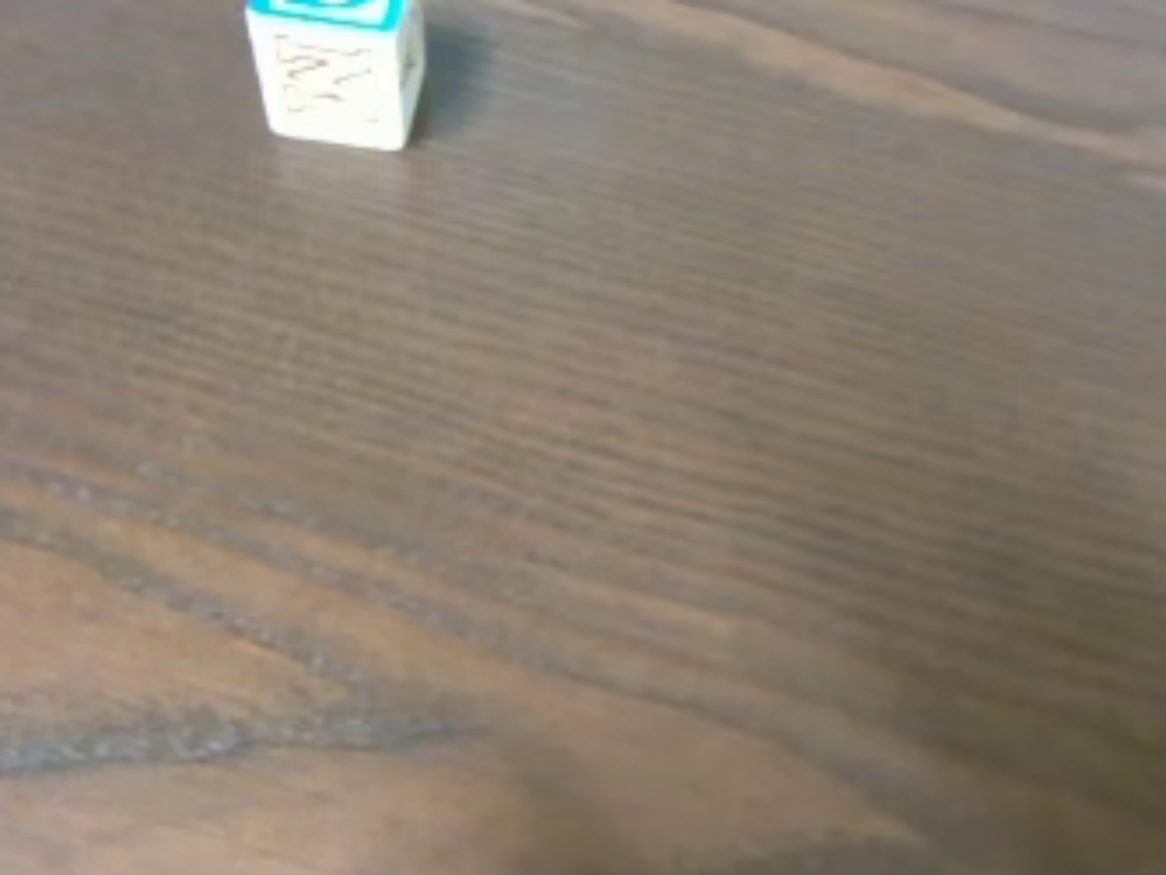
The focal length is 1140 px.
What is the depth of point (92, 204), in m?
0.23
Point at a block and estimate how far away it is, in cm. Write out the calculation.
Position in the image: (337, 8)
Edge pixels: (253, 45), (421, 45)
Apparent span = 421 - 253 = 168 px
Real span ~ 3.3 cm
Depth = focal length * real span / apparent span = 1140 * 3.3 / 168 = 22.4 cm
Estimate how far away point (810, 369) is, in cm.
23.7
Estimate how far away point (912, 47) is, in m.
0.29
